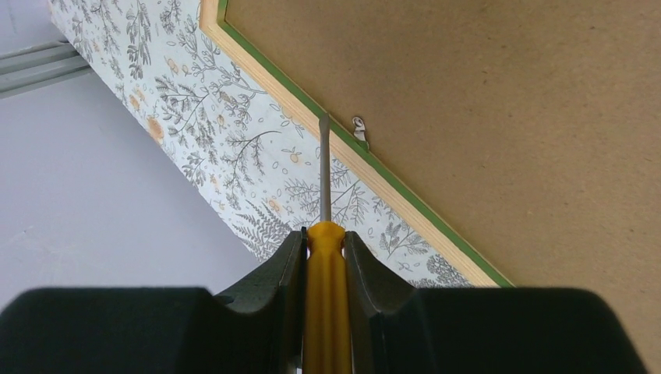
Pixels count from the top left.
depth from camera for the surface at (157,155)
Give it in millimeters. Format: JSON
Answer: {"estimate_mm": 478}
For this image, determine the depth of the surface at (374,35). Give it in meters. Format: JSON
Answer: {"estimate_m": 0.170}
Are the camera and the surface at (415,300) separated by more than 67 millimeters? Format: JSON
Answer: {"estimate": false}
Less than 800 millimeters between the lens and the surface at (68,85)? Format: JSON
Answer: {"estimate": true}
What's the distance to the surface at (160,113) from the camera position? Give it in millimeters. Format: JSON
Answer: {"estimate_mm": 373}
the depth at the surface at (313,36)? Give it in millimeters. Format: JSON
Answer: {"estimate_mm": 191}
